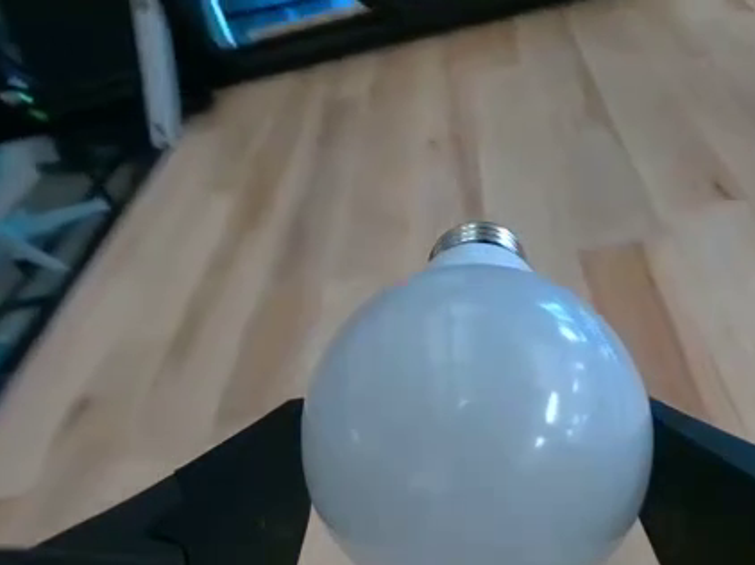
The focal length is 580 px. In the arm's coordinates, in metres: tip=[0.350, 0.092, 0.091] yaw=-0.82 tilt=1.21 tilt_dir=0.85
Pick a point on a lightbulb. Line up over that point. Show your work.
Lightbulb: at (476, 430)
Where the gripper would land: (474, 425)
Offset right in the picture ≈ 0.003 m
Offset up in the picture ≈ -0.018 m
Picture right, in the arm's axes = (cos(yaw), sin(yaw)) = (cos(-0.82), sin(-0.82)) = (0.682, -0.731)
Picture up, in the arm's axes = (-sin(yaw), cos(yaw)) = (0.731, 0.682)
Move = offset right · picture right + offset up · picture up = 0.003 · (0.682, -0.731) + (-0.018) · (0.731, 0.682) = (-0.011, -0.014) m
Goal = tip + move = (0.350, 0.092) + (-0.011, -0.014) = (0.339, 0.078) m
Distance to move = √((-0.011)² + (-0.014)²) = 0.018 m
Lined up before moving (within 0.02 m)? 0.018 < 0.02, so yes
